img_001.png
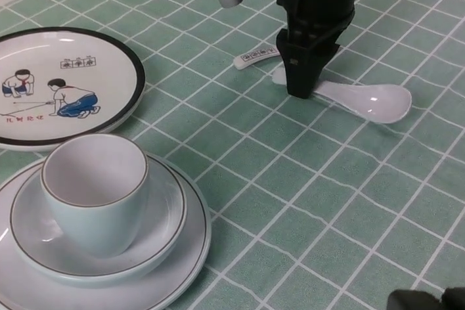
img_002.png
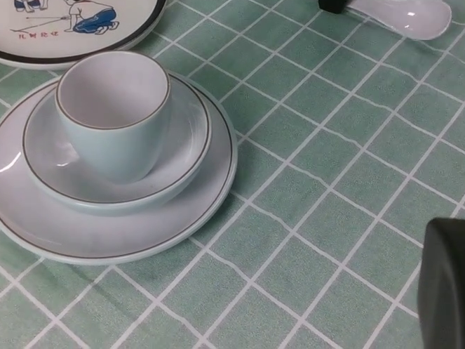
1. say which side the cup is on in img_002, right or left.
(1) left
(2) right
1
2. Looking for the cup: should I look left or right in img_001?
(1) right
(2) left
2
